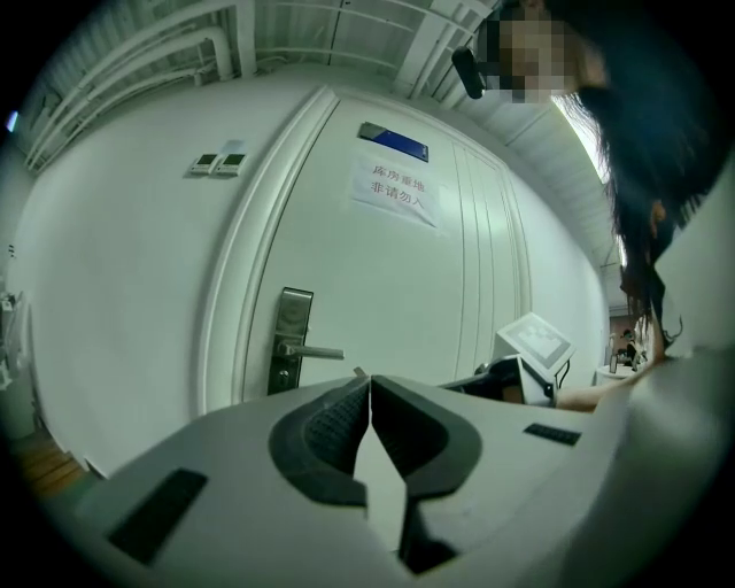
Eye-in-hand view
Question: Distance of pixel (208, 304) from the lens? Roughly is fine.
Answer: 28 cm

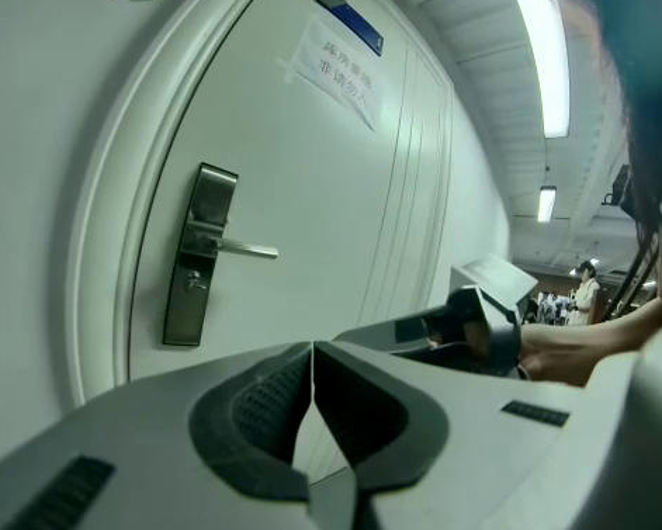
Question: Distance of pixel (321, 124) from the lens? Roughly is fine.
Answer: 40 cm

